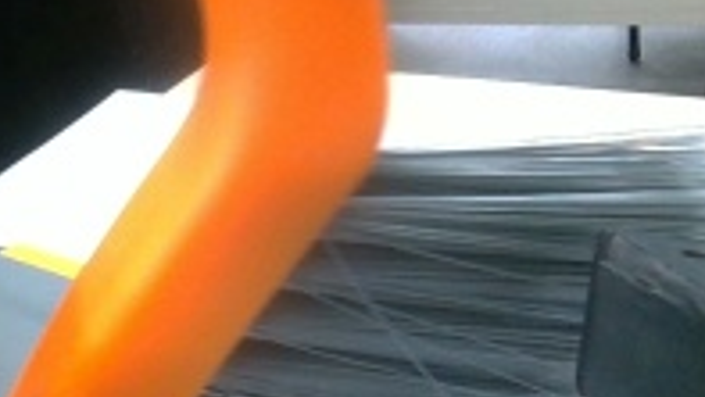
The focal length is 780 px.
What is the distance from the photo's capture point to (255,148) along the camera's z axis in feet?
0.263

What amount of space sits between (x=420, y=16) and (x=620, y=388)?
153.7 centimetres

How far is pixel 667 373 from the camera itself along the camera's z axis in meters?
0.091

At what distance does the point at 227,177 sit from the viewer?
0.080 m

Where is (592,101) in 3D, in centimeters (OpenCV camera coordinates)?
(12.9, -5.3, 46.4)

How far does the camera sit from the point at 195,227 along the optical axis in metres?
0.080

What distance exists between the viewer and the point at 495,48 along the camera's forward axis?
2.011 m

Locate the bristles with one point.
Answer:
(445, 330)

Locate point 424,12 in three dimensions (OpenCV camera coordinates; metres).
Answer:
(0.130, -0.362, 1.579)

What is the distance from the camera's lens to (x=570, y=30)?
79.06 inches

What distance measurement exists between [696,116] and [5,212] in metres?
0.377

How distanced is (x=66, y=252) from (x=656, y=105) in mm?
323

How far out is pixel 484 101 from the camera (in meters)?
0.483

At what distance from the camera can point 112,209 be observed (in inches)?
16.23
